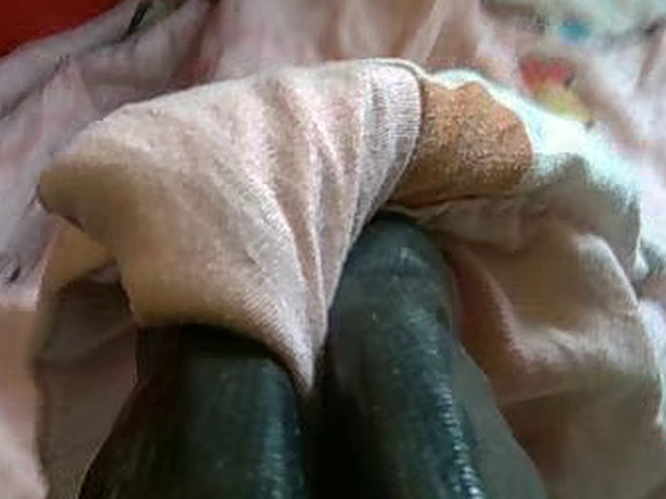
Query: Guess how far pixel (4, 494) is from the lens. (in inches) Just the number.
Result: 12.6
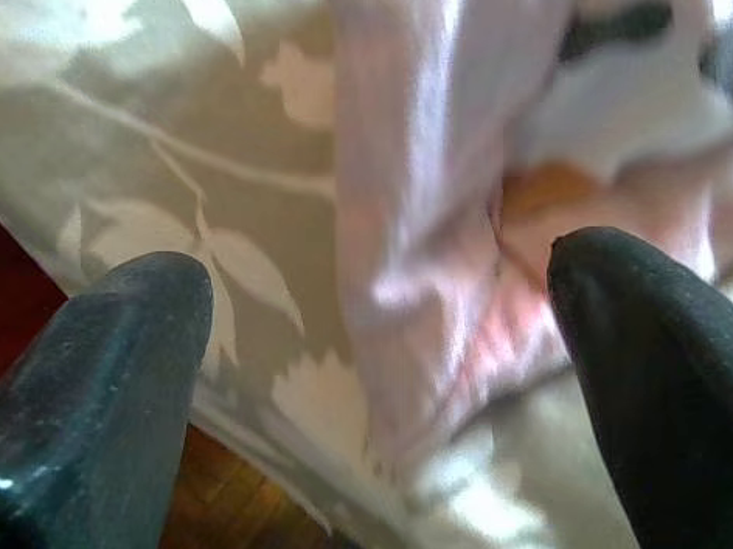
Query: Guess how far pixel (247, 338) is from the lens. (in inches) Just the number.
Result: 7.7
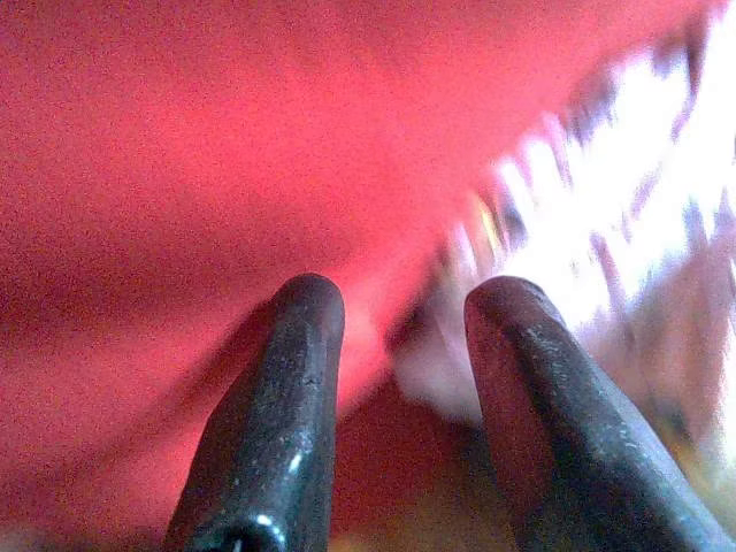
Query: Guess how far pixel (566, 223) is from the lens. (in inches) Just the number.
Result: 14.0
